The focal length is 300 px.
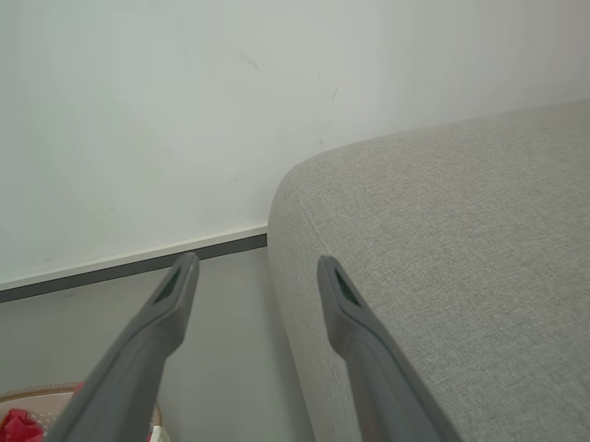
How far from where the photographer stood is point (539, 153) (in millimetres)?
310

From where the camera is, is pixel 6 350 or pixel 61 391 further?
pixel 6 350

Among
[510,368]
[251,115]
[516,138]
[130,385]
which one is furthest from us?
[251,115]

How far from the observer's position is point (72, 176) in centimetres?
56.9

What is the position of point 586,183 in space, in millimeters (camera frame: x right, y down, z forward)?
(239, -31, 263)

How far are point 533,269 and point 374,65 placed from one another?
0.524 m

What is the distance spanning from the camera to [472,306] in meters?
0.196

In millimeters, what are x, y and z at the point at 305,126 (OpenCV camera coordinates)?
(20, -196, 645)

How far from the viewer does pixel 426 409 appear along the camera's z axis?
2.22 inches

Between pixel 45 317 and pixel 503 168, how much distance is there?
912 millimetres

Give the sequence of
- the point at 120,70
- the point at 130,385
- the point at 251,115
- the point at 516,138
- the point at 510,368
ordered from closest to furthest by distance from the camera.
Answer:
the point at 130,385
the point at 510,368
the point at 516,138
the point at 120,70
the point at 251,115

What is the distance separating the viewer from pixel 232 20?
51.0 centimetres

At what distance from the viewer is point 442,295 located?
208 millimetres

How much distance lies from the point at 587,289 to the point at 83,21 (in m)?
0.678

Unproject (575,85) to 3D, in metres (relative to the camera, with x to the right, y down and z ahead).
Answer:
(0.644, -0.311, 0.742)

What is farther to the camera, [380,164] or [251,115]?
[251,115]

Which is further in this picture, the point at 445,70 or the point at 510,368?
the point at 445,70

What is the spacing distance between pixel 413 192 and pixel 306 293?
14.0 cm

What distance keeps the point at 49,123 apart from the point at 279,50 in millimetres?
442

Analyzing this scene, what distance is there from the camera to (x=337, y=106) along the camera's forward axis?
0.638 meters

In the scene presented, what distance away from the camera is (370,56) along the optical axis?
601mm

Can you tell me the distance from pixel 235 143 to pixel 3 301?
2.429 ft

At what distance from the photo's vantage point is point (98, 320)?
0.626 m
